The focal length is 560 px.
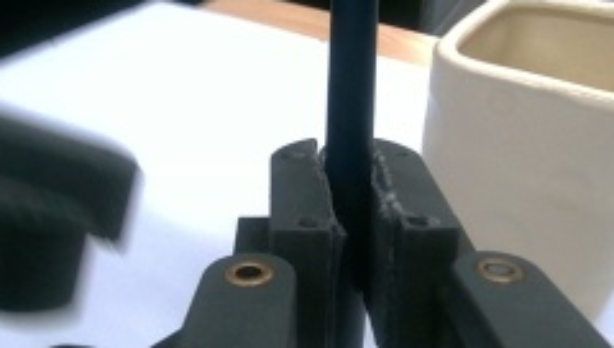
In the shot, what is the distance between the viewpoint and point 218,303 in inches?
2.64

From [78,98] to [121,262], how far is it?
181mm

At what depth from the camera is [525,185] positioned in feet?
0.617

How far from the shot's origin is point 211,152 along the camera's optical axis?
342 millimetres

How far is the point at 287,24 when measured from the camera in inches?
21.58

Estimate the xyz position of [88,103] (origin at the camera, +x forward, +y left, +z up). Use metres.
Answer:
(0.395, 0.155, 0.050)

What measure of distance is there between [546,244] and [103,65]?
0.366 m

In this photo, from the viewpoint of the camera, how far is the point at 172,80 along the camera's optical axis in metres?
0.419

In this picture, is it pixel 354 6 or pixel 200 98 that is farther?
pixel 200 98

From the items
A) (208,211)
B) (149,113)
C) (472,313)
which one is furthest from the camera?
(149,113)

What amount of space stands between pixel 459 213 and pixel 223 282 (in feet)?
0.514

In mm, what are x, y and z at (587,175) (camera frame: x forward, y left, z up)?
(174, -87, -1)

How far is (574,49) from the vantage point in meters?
0.231

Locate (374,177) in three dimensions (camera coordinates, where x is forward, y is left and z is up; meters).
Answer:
(0.102, -0.012, -0.001)

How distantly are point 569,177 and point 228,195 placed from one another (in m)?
0.182

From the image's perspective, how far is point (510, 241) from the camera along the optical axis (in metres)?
0.204

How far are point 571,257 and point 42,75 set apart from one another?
397mm

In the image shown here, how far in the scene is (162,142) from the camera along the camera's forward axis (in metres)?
0.352

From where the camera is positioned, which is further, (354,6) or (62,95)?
(62,95)

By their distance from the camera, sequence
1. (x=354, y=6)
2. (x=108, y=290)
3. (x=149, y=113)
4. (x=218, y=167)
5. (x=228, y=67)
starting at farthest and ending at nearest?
1. (x=228, y=67)
2. (x=149, y=113)
3. (x=218, y=167)
4. (x=108, y=290)
5. (x=354, y=6)

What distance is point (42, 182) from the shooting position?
12.7 centimetres

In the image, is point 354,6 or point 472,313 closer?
point 472,313
